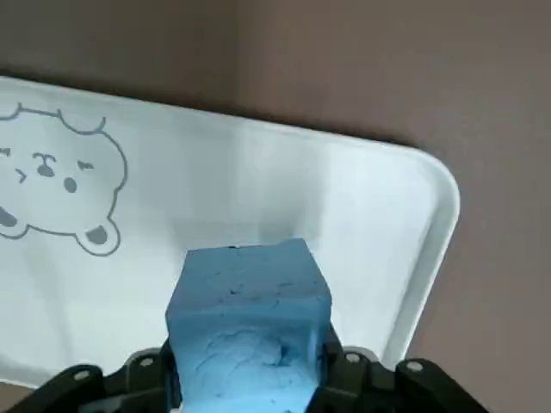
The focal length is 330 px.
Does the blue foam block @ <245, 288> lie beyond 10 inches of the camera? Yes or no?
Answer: No.
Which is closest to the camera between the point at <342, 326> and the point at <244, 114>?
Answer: The point at <244, 114>.
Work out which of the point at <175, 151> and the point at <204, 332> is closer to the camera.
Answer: The point at <204, 332>.
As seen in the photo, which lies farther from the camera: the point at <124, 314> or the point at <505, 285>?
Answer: The point at <124, 314>.
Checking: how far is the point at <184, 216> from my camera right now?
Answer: 7.7 inches.
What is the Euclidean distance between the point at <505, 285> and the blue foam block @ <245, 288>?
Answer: 6.1 inches.
